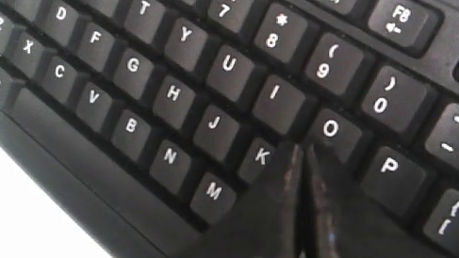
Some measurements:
Robot: what's my move to the keyboard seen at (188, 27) in my own frame, on all axes in millimetres? No need to be exact.
left: 37 mm, up: 33 mm, forward: 47 mm
